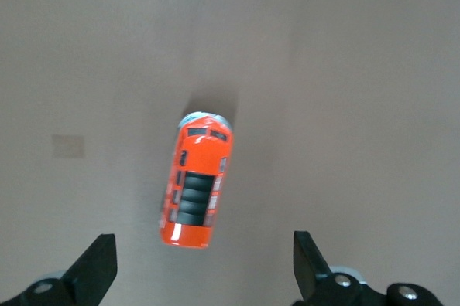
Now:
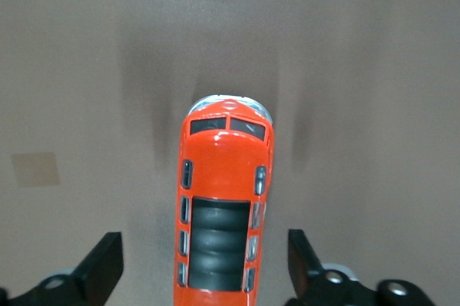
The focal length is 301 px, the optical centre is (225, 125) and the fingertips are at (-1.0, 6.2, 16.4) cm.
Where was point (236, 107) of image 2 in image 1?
[212, 122]
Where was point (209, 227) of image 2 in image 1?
[191, 188]
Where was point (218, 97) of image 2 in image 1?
[202, 114]
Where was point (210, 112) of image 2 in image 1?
[197, 124]
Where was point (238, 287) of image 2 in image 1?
[202, 223]
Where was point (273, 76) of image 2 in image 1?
[235, 103]
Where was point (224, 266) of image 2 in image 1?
[197, 210]
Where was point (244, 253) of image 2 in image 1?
[208, 204]
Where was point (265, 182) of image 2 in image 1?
[225, 166]
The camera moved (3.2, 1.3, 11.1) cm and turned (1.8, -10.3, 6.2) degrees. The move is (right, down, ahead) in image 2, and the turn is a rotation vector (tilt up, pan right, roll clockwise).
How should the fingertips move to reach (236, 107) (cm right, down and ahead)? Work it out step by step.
Same point in image 1: (212, 122)
Lens distortion: small
Corrected for the turn = (212, 122) rotated by (-1.8, 10.3, -6.2) degrees = (267, 130)
Disparity in x = 267 - 236 = 31 px
Pixels from centre = 267 - 225 = 42 px
Depth = (focal length * move right - pixels from centre * move ahead) / disparity = (301 * 3.2 - 42 * 11.1) / 31 = (963.2 - 466.2) / 31 = 497 / 31 = 16.0 cm
Right of the camera = (x - centre x) * depth / focal length = (236 - 225) * 16.0 / 301 = 0.6 cm
Down from the camera = (y - centre y) * depth / focal length = (107 - 125) * 16.0 / 301 = -1.0 cm
From the fingertips = (right, down, depth) - fingertips = (0.6, -1.0, 16.0) - (-1.0, 6.2, 16.4) = (1.6, -7.2, -0.4) cm
Between the fingers? no
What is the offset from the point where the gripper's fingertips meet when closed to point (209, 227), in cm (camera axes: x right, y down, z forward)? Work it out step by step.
Same point in image 1: (191, 188)
Lens distortion: small
Corrected for the turn = (191, 188) rotated by (-1.8, 10.3, -6.2) degrees = (253, 198)
Disparity in x = 253 - 209 = 44 px
Pixels from centre = 253 - 225 = 28 px
Depth = (focal length * move right - pixels from centre * move ahead) / disparity = (301 * 3.2 - 28 * 11.1) / 44 = (963.2 - 310.8) / 44 = 652.4 / 44 = 14.8 cm
Right of the camera = (x - centre x) * depth / focal length = (209 - 225) * 14.8 / 301 = -0.8 cm
Down from the camera = (y - centre y) * depth / focal length = (227 - 125) * 14.8 / 301 = 5.0 cm
From the fingertips = (right, down, depth) - fingertips = (-0.8, 5.0, 14.8) - (-1.0, 6.2, 16.4) = (0.2, -1.2, -1.6) cm
Between the fingers? maybe
